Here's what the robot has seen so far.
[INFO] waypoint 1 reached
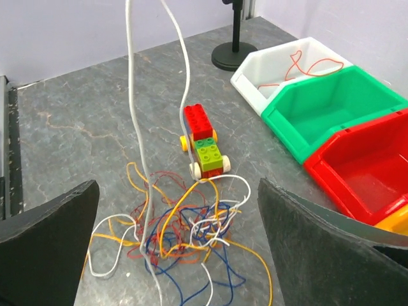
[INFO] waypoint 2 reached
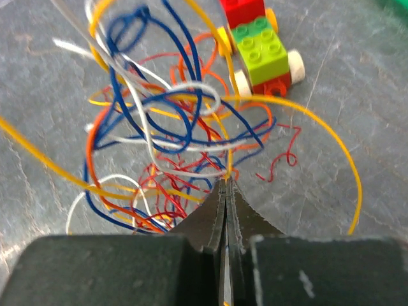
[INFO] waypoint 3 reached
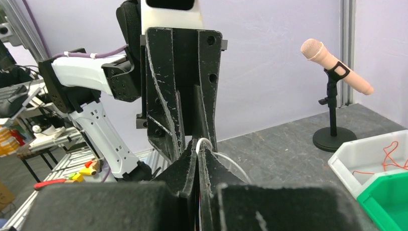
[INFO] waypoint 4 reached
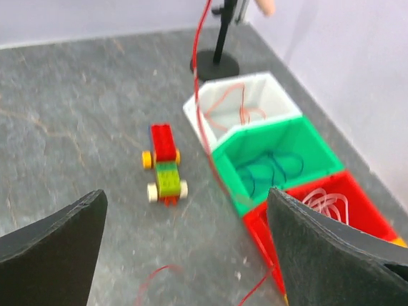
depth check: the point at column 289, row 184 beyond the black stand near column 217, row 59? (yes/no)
no
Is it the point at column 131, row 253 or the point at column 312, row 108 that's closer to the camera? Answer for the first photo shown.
the point at column 131, row 253
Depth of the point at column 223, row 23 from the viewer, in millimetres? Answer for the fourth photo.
630 millimetres
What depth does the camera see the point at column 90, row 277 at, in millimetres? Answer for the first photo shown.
348 millimetres
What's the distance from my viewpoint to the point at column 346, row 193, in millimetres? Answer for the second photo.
188 millimetres
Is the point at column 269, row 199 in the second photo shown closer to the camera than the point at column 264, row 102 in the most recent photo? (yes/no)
yes
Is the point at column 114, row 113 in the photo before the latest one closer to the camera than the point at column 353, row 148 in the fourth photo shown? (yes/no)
no
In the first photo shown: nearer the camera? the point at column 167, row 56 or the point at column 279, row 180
the point at column 279, row 180
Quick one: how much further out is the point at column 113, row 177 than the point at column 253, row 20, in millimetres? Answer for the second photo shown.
35 millimetres
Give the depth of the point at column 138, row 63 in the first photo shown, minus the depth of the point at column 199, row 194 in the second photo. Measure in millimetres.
456 millimetres
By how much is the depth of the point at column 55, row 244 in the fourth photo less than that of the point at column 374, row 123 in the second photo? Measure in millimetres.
113 millimetres
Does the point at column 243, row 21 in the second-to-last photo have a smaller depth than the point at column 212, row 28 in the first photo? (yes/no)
yes
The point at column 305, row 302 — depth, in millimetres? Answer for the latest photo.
104 millimetres
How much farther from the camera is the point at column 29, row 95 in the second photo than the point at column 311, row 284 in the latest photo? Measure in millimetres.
262 millimetres
